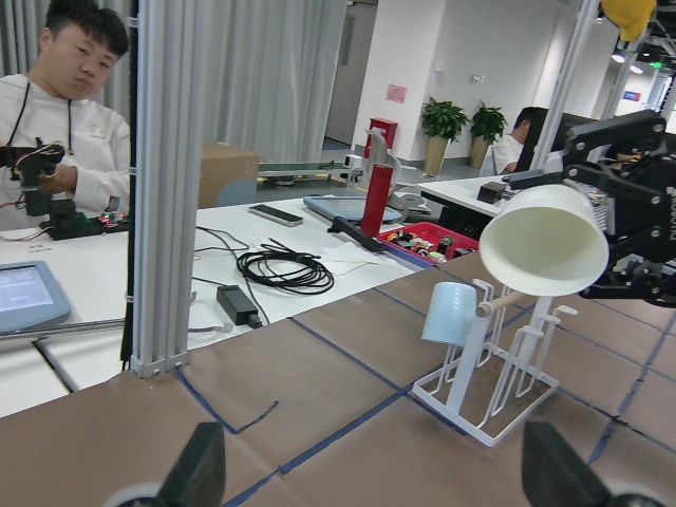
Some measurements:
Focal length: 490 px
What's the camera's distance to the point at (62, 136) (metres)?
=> 1.368 m
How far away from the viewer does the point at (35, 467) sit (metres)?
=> 0.476 m
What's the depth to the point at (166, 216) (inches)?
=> 21.3 in
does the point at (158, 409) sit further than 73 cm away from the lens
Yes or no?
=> no
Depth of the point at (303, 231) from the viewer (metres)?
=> 1.445 m
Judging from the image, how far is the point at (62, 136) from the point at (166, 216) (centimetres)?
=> 105.3 cm
